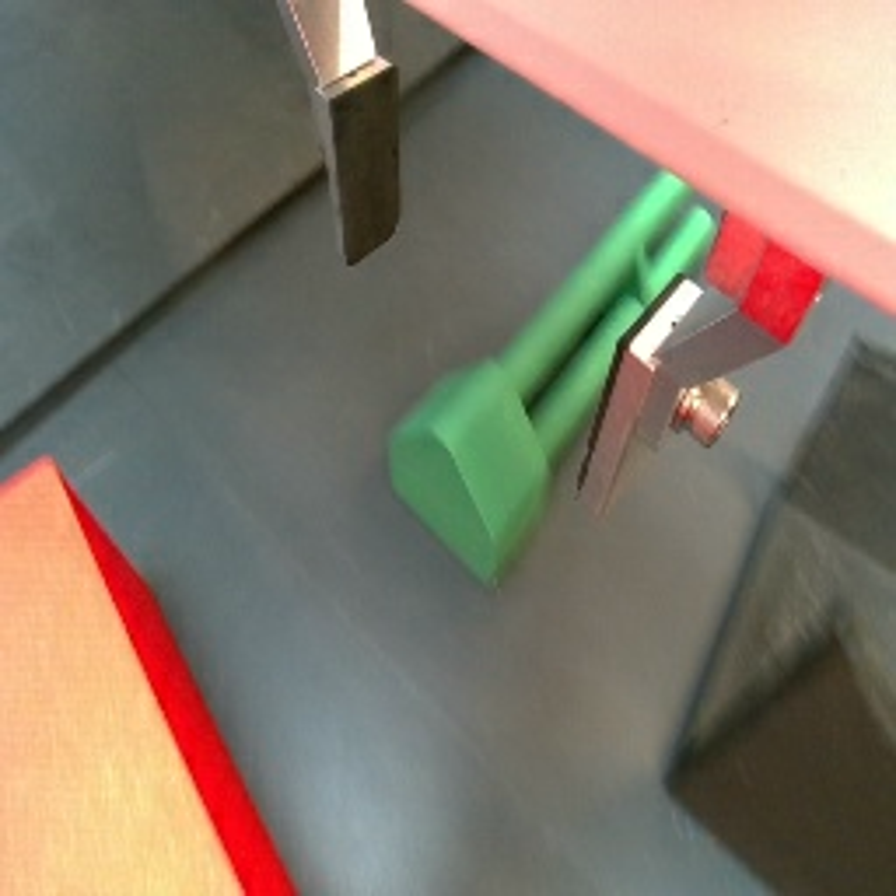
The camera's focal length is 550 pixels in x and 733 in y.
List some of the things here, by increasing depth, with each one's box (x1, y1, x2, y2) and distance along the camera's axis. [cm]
1. red block: [707, 214, 822, 343]; 8.1 cm
2. red block: [0, 462, 298, 896]; 9.3 cm

